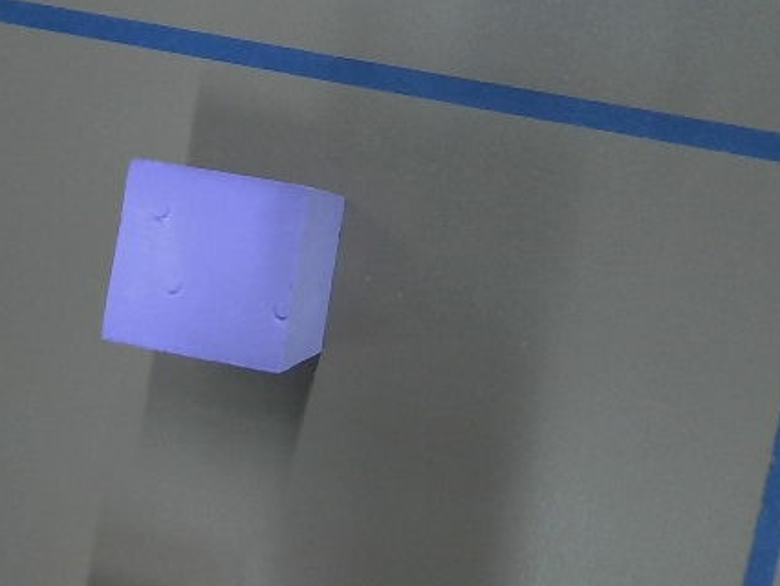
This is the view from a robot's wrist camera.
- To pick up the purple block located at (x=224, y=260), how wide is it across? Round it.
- 8 cm.
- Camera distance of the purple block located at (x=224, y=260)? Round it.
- 27 cm.
